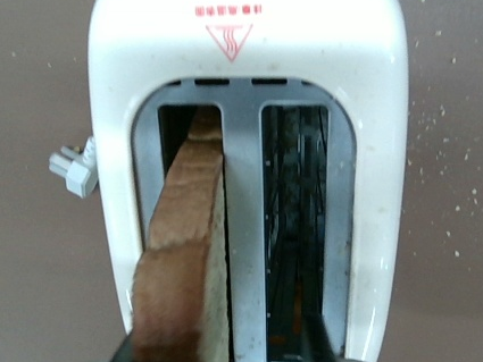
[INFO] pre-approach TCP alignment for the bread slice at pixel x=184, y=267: left 1 cm; up 4 cm
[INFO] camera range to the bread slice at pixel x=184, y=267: 13 cm
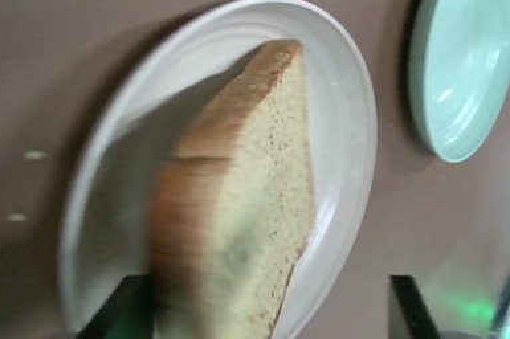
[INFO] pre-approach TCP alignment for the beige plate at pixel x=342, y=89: right 3 cm; up 6 cm
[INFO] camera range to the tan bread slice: 19 cm
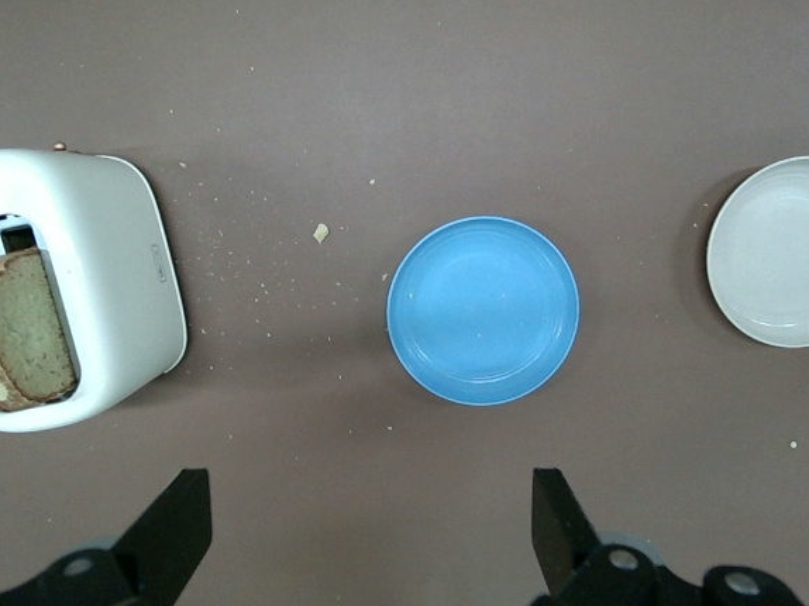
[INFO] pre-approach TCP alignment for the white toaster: left 23 cm; up 3 cm
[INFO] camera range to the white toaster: 44 cm
